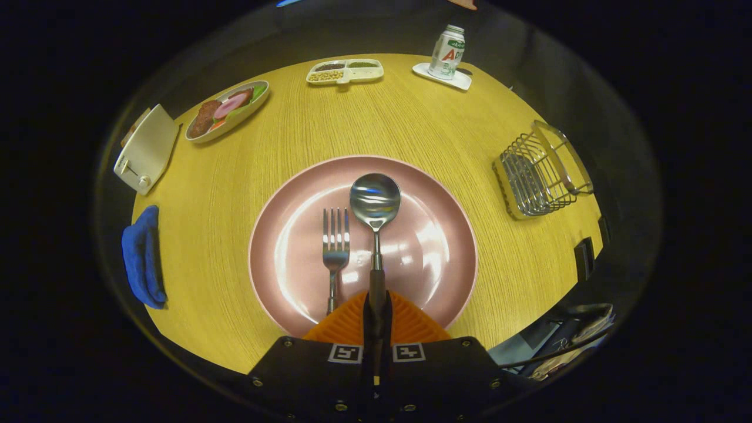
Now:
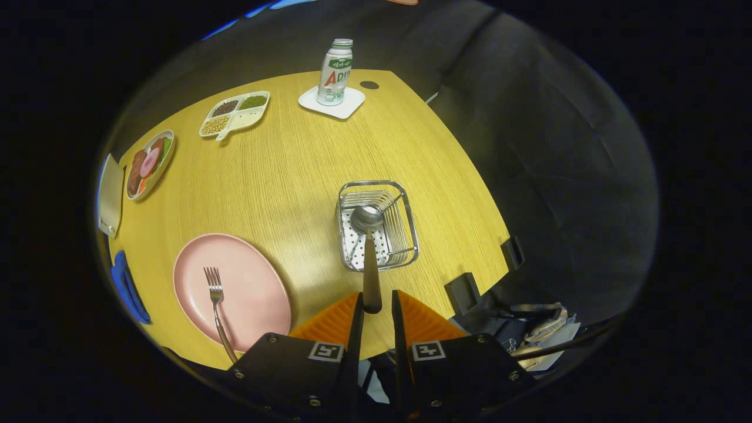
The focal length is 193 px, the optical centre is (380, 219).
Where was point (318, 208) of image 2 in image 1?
[474, 153]
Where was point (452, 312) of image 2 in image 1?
[576, 279]
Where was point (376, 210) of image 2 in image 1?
[529, 161]
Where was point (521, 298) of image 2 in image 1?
[579, 300]
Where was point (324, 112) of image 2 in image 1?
[443, 81]
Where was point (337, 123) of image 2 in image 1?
[459, 93]
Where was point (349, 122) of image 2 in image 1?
[468, 94]
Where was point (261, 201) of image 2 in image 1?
[411, 139]
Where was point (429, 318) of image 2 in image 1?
on the gripper
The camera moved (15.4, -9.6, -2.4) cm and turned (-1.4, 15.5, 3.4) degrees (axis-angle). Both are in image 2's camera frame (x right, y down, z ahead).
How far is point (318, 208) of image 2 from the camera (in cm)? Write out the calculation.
Same point in image 1: (474, 153)
Lens distortion: too large to triangulate
Estimated depth ≈ 27.9 cm
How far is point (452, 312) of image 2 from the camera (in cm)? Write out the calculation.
Same point in image 1: (576, 279)
Lens distortion: too large to triangulate
Estimated depth ≈ 28.2 cm
